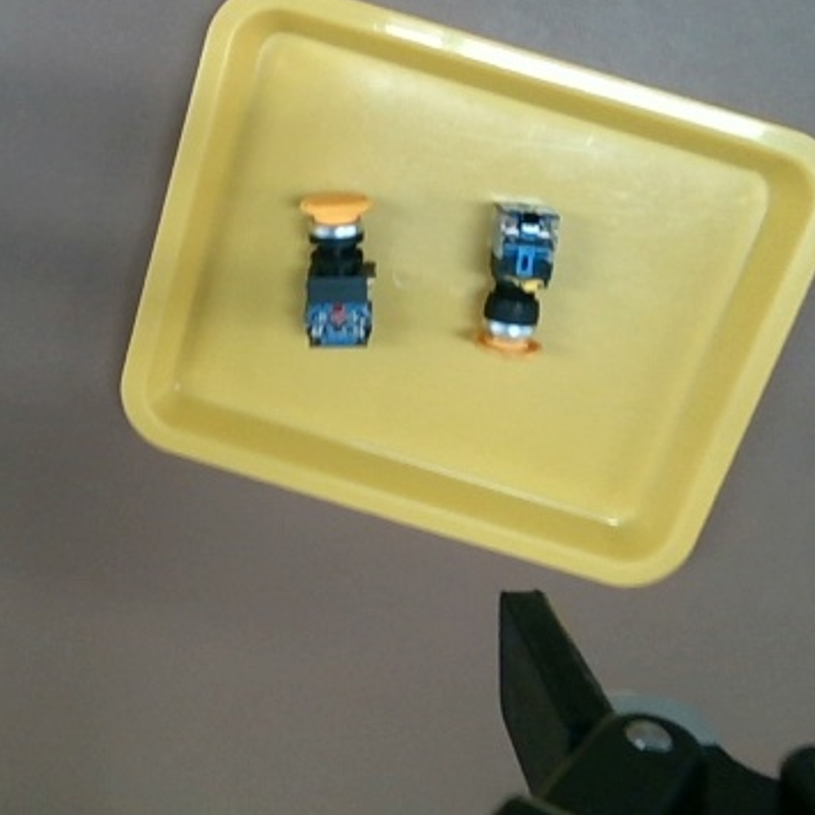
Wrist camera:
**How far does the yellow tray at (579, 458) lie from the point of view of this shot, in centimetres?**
Estimated at 51.3 centimetres.

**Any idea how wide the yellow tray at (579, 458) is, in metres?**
0.329 metres, roughly.

